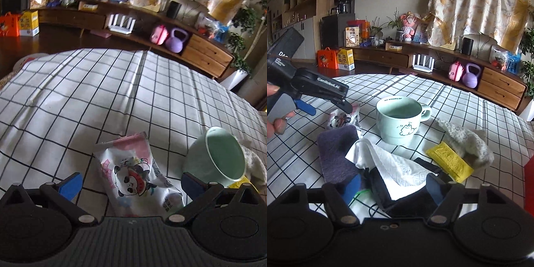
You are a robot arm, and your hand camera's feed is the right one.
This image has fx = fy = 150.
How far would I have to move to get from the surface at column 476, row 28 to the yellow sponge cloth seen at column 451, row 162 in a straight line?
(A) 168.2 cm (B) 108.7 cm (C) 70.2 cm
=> A
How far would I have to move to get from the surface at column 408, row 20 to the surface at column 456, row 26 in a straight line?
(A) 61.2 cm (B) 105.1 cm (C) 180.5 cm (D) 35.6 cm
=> A
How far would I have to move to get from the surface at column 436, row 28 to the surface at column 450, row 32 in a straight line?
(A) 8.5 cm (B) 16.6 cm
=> B
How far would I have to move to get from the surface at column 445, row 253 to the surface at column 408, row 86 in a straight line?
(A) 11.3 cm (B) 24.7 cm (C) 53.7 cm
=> C
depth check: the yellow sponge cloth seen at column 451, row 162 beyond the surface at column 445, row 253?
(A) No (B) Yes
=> B
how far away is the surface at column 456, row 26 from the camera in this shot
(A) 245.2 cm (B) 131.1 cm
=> B
